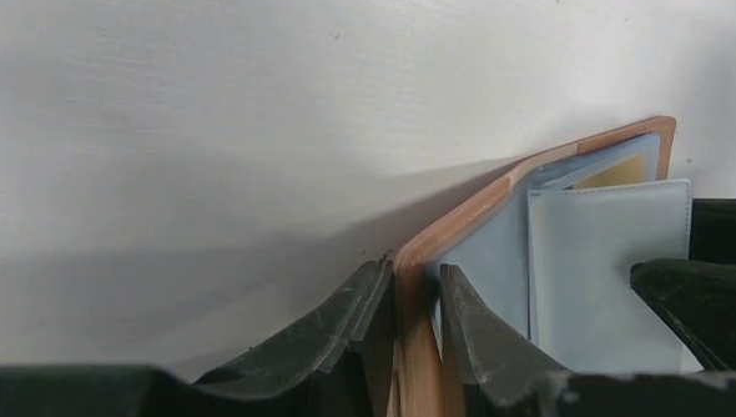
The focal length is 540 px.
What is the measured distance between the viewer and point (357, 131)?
0.485ft

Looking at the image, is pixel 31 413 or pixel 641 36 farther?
pixel 641 36

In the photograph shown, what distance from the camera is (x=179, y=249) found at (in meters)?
0.14

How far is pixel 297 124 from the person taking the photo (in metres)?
0.14

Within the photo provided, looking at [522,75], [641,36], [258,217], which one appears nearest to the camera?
[258,217]

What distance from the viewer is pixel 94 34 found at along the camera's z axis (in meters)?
0.11

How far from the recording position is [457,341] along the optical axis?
88mm

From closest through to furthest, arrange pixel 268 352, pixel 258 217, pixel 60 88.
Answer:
pixel 268 352 → pixel 60 88 → pixel 258 217

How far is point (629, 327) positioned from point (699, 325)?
2.7 cm

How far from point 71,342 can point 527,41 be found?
0.15 metres

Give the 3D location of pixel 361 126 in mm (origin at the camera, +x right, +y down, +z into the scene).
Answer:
(-1, -22, 148)

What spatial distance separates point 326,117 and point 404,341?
6.4 cm

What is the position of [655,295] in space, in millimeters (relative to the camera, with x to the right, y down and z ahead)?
(95, 29, 168)

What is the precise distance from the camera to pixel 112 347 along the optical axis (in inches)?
5.36

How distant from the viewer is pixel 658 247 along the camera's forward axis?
0.18 metres

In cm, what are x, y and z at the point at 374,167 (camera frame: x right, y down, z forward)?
(0.2, -1.1, 15.5)

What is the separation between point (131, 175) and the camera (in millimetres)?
124

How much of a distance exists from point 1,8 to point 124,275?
59 mm

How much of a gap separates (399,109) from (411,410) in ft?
0.28

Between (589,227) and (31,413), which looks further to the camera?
(589,227)

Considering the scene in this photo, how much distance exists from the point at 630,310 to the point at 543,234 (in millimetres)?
43

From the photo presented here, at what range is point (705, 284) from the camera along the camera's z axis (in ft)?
0.51

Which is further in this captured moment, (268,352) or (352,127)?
(352,127)
